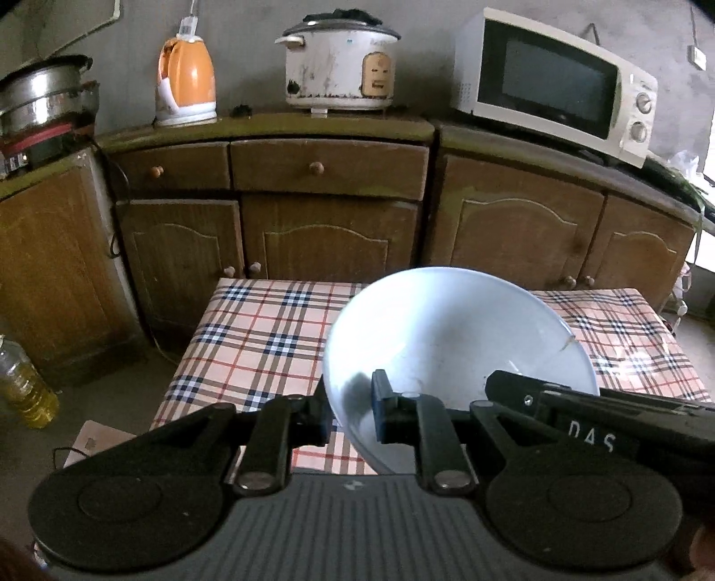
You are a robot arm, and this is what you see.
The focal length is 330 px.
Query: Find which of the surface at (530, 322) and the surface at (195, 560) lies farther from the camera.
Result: The surface at (530, 322) is farther.
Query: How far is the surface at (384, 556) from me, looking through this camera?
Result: About 4.1 centimeters from the camera.
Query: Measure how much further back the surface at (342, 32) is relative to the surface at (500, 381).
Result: Roughly 37.3 centimeters.
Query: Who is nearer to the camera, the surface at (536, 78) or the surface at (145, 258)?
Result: The surface at (536, 78) is closer.
